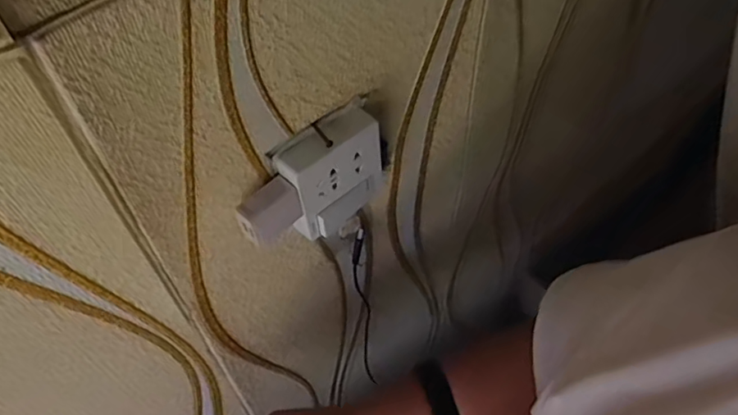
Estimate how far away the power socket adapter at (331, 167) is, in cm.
47.3
